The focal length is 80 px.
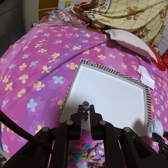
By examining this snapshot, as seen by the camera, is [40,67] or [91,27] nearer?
[40,67]

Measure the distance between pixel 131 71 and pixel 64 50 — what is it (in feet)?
1.189

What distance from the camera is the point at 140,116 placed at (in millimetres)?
247

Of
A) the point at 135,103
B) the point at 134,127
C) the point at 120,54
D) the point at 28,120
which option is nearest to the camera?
the point at 28,120

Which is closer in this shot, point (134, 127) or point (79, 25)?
point (134, 127)

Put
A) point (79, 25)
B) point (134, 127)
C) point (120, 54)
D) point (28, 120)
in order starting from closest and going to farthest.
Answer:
point (28, 120), point (134, 127), point (120, 54), point (79, 25)

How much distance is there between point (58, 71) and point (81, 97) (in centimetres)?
13.4

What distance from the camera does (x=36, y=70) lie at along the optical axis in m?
0.258

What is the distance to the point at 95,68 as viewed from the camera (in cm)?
30.9

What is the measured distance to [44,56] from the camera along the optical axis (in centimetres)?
31.8

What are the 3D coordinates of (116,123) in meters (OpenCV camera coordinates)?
(0.106, 0.131, 0.224)

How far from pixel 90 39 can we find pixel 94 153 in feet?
1.870

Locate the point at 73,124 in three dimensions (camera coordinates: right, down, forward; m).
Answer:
(-0.010, 0.038, 0.068)

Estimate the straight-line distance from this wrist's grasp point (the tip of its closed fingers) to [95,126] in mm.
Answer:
62

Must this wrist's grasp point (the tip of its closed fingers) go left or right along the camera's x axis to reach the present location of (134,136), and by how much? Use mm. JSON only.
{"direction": "right", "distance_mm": 37}

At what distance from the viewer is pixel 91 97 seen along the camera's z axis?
257 millimetres

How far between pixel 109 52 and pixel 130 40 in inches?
6.94

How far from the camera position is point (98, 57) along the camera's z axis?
0.368 meters

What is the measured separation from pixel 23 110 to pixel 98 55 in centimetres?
39.7

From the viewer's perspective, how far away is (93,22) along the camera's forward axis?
0.603 meters

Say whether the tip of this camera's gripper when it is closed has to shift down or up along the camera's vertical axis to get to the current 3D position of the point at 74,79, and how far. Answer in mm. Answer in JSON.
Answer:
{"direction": "up", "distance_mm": 55}

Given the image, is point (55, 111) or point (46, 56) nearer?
point (55, 111)

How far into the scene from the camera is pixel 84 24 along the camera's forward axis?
0.593 m

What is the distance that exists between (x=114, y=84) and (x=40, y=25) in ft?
2.312

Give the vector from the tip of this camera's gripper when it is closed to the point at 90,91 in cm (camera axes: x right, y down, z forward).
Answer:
(1.7, -1.3, 13.7)

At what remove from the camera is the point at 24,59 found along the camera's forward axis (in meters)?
0.295

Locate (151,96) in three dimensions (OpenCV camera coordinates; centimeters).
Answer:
(37.1, 6.4, 31.3)
